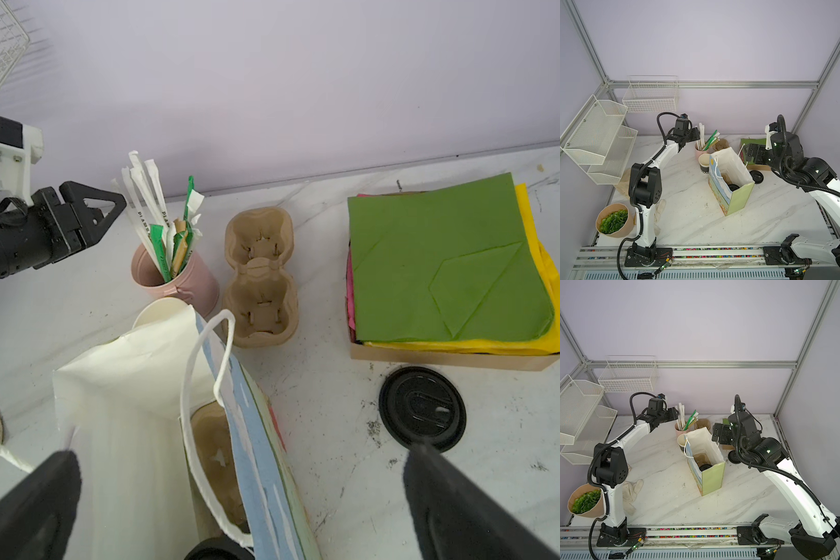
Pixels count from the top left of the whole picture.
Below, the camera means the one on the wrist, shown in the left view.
Seen from the wrist camera, the loose black lid near column 422, row 410 is offset from the fingertips by 0.210m to the right.
